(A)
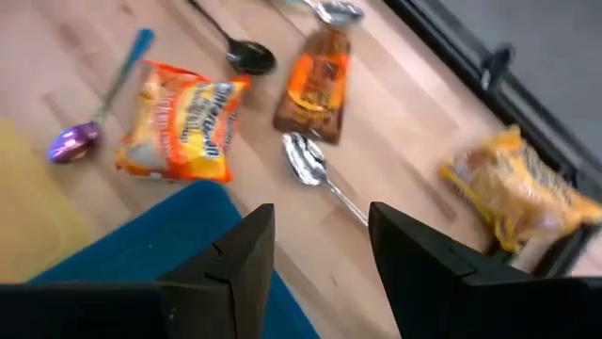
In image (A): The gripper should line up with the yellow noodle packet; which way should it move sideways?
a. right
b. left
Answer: a
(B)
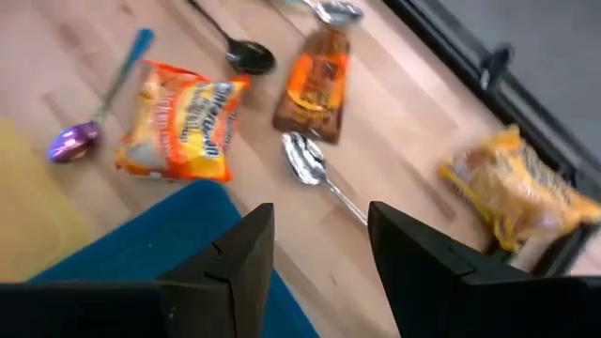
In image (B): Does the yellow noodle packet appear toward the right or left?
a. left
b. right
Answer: b
